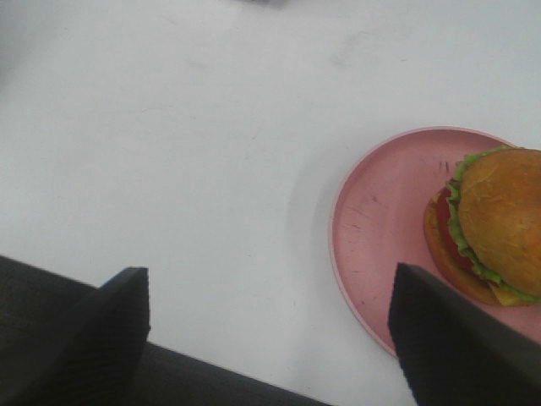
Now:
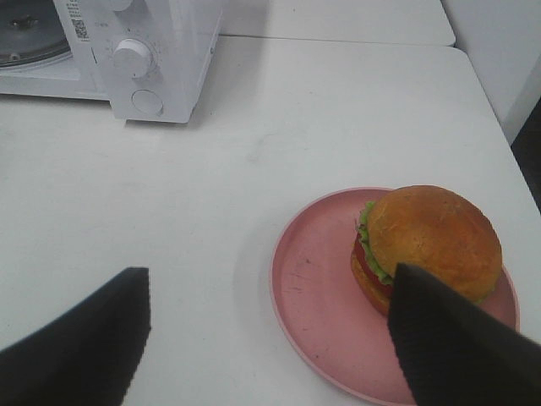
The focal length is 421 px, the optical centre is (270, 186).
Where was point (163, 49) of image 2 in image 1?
out of view
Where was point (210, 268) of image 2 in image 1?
[268, 181]
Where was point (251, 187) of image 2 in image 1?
[329, 96]
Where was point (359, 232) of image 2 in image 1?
[449, 188]
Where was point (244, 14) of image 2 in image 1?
out of view
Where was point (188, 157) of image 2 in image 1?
[265, 43]
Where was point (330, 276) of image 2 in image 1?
[397, 221]
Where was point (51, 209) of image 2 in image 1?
[110, 73]
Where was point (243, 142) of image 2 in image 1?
[331, 36]
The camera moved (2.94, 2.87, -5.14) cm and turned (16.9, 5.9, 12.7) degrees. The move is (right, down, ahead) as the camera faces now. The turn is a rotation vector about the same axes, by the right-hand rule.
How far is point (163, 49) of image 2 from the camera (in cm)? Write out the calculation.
Same point in image 1: out of view, so can't triangulate
Depth ≈ 45.0 cm
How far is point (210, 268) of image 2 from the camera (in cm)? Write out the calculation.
Same point in image 1: (268, 181)
Lens distortion: small
Corrected for the turn = (268, 181) rotated by (-16.9, -5.9, -12.7) degrees = (237, 313)
Disparity in y = 313 - 268 = 45 px
Pixels from centre = 313 - 186 = 127 px
Depth = (focal length · move down - pixels from centre · move ahead) / disparity = (421 · 2.87 - 127 · (-5.14)) / 45 = (1208.27 - (-652.78)) / 45 = 1861.05 / 45 = 41.4 cm
